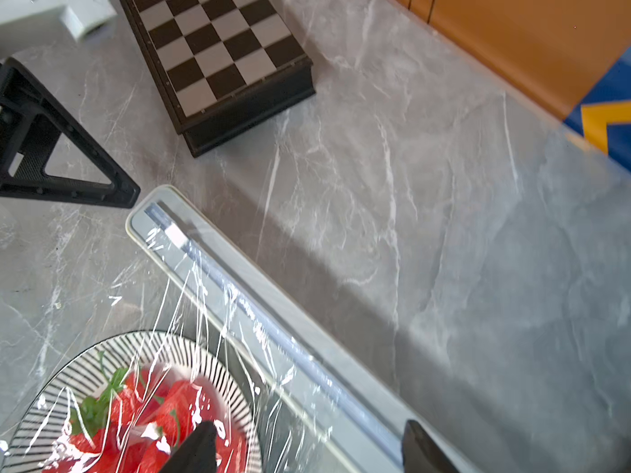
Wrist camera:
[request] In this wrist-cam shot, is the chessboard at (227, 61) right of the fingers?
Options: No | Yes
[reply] No
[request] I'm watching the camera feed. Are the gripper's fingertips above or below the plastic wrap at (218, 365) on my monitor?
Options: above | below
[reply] below
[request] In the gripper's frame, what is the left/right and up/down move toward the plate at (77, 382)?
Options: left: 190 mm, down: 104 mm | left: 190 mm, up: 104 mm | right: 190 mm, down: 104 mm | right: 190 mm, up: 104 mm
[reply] left: 190 mm, down: 104 mm
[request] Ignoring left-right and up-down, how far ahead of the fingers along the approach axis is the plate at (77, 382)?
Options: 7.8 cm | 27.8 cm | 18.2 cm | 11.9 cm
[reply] 11.9 cm
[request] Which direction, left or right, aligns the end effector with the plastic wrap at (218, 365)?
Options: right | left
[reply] left
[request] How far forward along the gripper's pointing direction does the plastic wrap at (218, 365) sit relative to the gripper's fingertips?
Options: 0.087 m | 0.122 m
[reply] 0.122 m
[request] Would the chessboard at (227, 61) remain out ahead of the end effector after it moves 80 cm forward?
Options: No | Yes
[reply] No
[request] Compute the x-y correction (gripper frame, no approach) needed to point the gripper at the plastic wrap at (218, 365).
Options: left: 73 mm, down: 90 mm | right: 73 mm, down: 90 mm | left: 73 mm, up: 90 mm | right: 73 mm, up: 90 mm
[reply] left: 73 mm, down: 90 mm
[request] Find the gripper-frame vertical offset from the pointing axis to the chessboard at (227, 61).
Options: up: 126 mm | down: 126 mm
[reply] up: 126 mm
